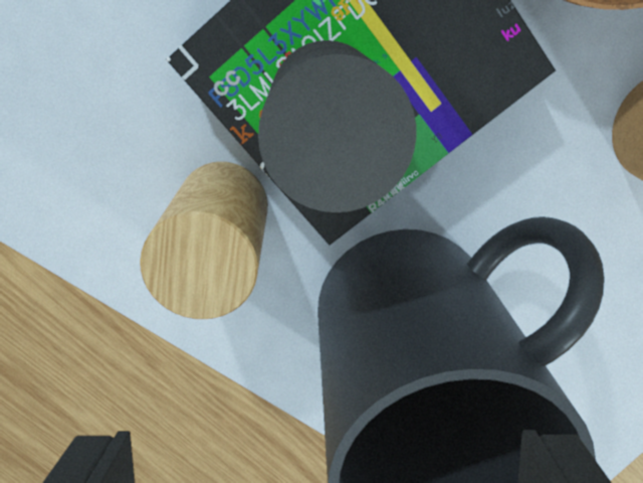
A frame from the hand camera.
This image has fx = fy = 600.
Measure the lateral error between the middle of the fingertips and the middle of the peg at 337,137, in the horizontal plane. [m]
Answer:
0.053
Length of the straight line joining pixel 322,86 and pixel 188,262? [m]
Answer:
0.076
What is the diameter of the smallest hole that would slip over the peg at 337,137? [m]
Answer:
0.038
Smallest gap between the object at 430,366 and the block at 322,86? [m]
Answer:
0.017
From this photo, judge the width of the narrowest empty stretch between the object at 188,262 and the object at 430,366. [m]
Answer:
0.035
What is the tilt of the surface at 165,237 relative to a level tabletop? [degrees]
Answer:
0
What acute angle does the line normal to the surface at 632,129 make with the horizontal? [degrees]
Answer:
3
